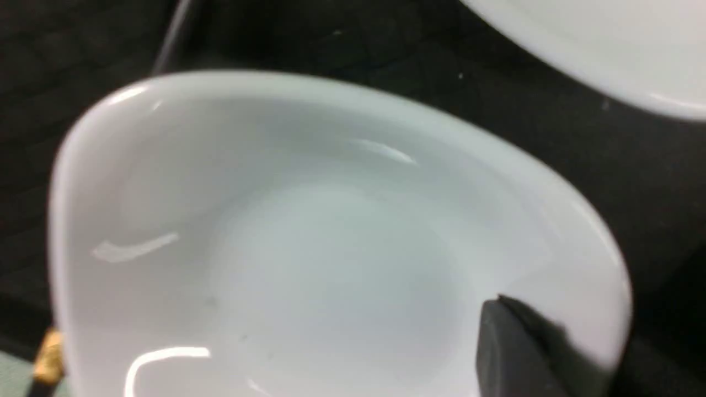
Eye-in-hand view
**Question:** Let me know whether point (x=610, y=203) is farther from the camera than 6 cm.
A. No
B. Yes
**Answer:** B. Yes

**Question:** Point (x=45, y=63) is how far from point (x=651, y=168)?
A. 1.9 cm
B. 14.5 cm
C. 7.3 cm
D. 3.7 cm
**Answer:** B. 14.5 cm

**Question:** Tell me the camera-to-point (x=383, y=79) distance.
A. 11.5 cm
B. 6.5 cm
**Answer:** A. 11.5 cm

